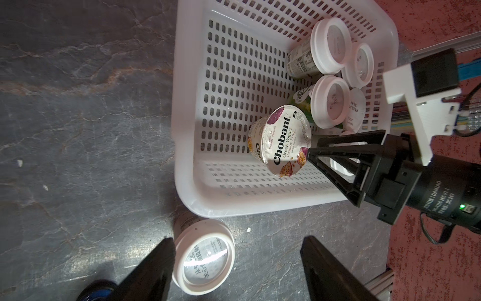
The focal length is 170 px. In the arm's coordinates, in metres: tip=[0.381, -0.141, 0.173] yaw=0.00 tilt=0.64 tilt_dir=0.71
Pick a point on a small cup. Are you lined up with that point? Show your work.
Small cup: at (205, 257)
Spot straight below the gripper: (206, 208)
Offset right in the image: about 0.010 m
Offset up in the image: about -0.069 m
Image right, in the arm's axes = (cos(yaw), sin(yaw)) = (cos(0.00), sin(0.00)) = (1.000, 0.000)
Image up, in the arm's axes = (-sin(yaw), cos(yaw)) = (0.000, 1.000)
Move = offset right * image right + offset up * image up = 0.010 * (1.000, 0.000) + (-0.069) * (0.000, 1.000) = (0.010, -0.069) m
Goal = tip + move = (0.381, -0.141) + (0.010, -0.069) = (0.391, -0.210) m
Distance to move = sqrt(0.010^2 + (-0.069)^2) = 0.070 m
Lined up (within 0.02 m)? 0.070 >= 0.02, so no
